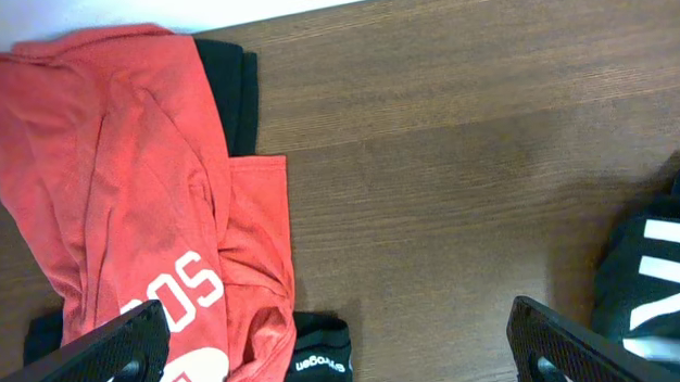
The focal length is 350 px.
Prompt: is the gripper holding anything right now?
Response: no, the gripper's fingers are wide apart with nothing held between them.

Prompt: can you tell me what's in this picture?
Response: a bright red piece of fabric with white lettering lies over some black fabric on a brown wood-grain surface, with another black item with white markings at the right and dark gripper fingers at the bottom.

Prompt: What distance is the spot at [74, 312] from the camera at? No need to be exact. Tell me briefly.
Response: 34 cm, roughly.

Prompt: Is the spot at [110, 66] less than 20 cm away from where the picture was taken?
Response: Nope.

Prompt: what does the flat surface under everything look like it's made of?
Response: it looks like wood, or something with a wood-grain finish.

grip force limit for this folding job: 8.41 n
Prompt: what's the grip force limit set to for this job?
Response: it's set to 8.41 n.

